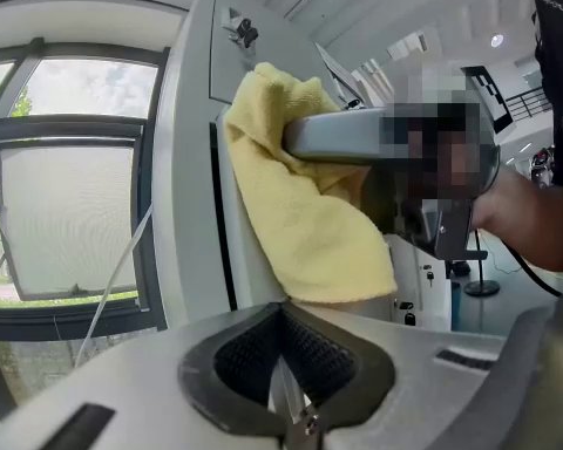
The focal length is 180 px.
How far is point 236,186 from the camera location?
0.111 metres

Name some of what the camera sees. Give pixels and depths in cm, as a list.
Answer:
- cloth [305, 211]: 9.5 cm

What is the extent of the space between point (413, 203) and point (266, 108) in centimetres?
12.6

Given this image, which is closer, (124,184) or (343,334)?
(343,334)

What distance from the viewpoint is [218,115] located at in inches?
5.13

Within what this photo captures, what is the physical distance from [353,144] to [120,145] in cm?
107.4

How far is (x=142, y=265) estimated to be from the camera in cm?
57.5

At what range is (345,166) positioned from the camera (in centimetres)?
11.1

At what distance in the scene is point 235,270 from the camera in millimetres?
112

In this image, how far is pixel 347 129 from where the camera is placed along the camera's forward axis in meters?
0.091

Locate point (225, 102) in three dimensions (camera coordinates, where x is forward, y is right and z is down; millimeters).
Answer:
(146, -54, -120)

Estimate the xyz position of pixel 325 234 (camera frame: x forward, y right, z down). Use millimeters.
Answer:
(92, 23, 5)

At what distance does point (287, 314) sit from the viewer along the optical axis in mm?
99

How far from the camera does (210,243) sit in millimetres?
115

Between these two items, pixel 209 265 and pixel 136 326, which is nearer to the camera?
pixel 209 265

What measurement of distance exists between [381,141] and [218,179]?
0.115 metres

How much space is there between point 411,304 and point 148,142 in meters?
1.100
